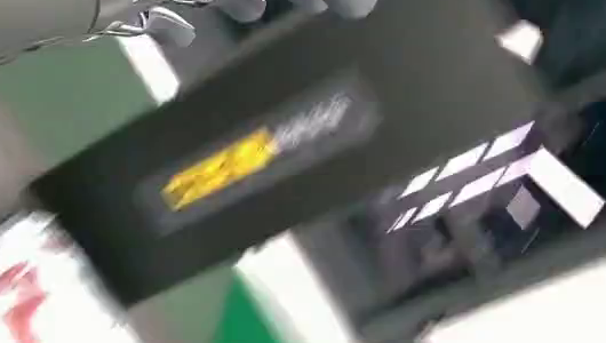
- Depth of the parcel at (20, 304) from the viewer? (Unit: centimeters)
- 33.7 cm
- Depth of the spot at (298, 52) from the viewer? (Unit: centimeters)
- 35.3 cm
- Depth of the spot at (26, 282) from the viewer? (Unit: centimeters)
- 35.2 cm
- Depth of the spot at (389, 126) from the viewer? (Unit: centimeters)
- 37.4 cm
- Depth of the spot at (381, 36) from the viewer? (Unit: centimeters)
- 34.6 cm
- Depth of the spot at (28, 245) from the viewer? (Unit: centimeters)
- 36.8 cm
